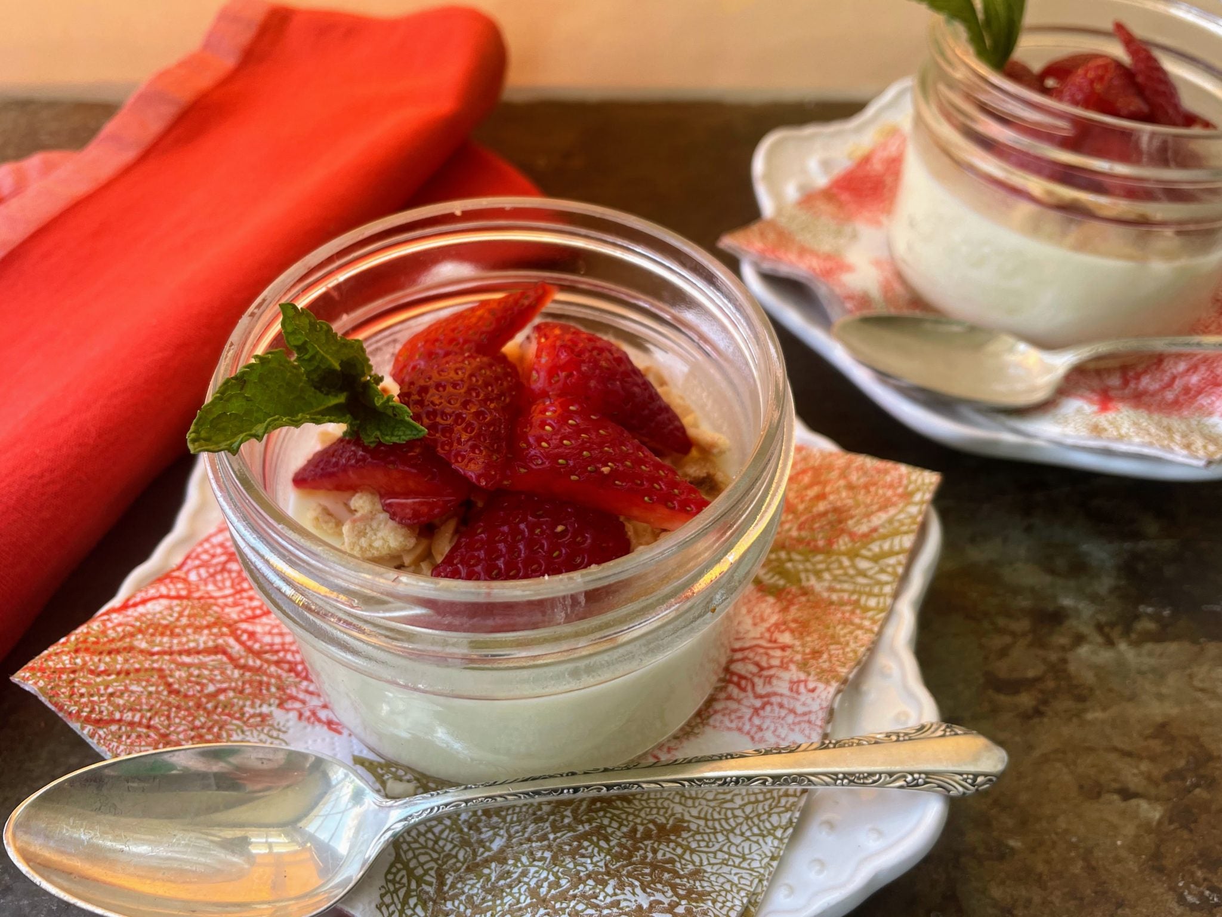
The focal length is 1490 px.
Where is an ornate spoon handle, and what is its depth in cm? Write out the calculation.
Position in the image: (760, 767)
Endpoints: (398, 801), (1005, 752)
Apparent span = √((1005 - 398)² + (801 - 752)²) = 609 px
True span ≈ 9.4 cm
Depth = focal length · true span / apparent span = 1490 · 9.4 / 609 = 23.0 cm
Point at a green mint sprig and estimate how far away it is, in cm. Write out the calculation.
Position in the image: (302, 393)
Endpoints: (199, 410), (380, 380)
Apparent span = √((380 - 199)² + (410 - 380)²) = 183 px
True span ≈ 2.7 cm
Depth = focal length · true span / apparent span = 1490 · 2.7 / 183 = 22.0 cm
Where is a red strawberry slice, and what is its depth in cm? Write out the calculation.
Position in the image: (596, 466)
Endpoints: (516, 429), (699, 510)
Apparent span = √((699 - 516)² + (510 - 429)²) = 200 px
True span ≈ 3.0 cm
Depth = focal length · true span / apparent span = 1490 · 3.0 / 200 = 22.4 cm
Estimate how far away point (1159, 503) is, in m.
0.305
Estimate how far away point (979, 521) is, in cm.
30.1
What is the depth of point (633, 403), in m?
0.241
